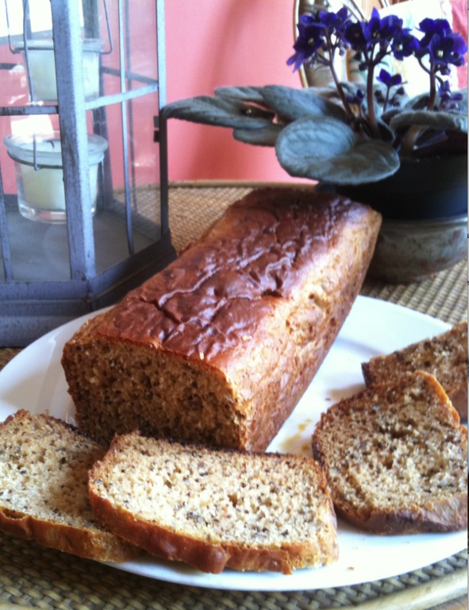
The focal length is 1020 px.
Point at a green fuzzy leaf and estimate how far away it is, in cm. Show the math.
Location: (332, 152)
Edges: (277, 141), (397, 165)
Size in the image = √((397 − 277)² + (165 − 141)²) = 122 px
Physical size ≈ 7.8 cm
Distance from the camera = focal length × physical size ÷ size in the image = 1020 × 7.8 ÷ 122 = 65.2 cm
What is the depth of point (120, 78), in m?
0.634
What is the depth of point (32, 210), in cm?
61.8
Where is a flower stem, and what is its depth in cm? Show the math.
Location: (337, 81)
Edges: (328, 36), (351, 118)
Size in the image = √((351 − 328)² + (118 − 36)²) = 85 px
Physical size ≈ 5.9 cm
Distance from the camera = focal length × physical size ÷ size in the image = 1020 × 5.9 ÷ 85 = 70.8 cm
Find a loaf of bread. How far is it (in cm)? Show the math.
Location: (226, 326)
Edges: (88, 433), (374, 211)
Size in the image = √((374 − 88)² + (433 − 211)²) = 362 px
Physical size ≈ 20.0 cm
Distance from the camera = focal length × physical size ÷ size in the image = 1020 × 20.0 ÷ 362 = 56.4 cm
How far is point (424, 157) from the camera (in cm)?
70.8
